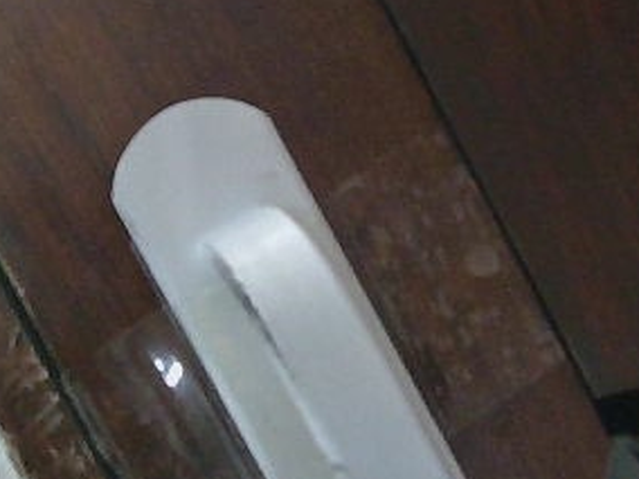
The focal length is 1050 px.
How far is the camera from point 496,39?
0.189 metres

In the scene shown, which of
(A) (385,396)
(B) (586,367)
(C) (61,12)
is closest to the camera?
(A) (385,396)

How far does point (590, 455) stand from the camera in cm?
19.4

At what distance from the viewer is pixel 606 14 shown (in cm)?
19.3

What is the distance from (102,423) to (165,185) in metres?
0.041

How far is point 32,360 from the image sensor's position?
17.3cm

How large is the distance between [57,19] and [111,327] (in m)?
0.052

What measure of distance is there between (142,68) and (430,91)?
0.051 meters

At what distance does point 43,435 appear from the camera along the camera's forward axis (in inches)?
6.82

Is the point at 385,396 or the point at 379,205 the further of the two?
the point at 379,205

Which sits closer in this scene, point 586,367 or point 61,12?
point 61,12

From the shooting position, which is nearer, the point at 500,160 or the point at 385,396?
the point at 385,396

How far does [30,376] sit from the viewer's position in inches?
6.79

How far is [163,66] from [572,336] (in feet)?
0.285

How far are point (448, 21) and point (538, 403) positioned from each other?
69mm

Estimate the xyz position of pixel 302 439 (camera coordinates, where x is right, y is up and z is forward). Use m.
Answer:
(-0.003, -0.032, 0.171)

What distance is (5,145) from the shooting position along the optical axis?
0.170m

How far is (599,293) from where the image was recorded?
0.194 metres

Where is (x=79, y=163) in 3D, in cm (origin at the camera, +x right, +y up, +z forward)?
(-4.0, 1.3, 17.2)

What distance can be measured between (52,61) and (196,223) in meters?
0.036

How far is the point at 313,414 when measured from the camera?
14.7 cm

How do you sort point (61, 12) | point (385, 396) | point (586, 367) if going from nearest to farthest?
1. point (385, 396)
2. point (61, 12)
3. point (586, 367)

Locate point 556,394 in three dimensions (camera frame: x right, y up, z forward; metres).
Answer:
(0.042, -0.027, 0.192)
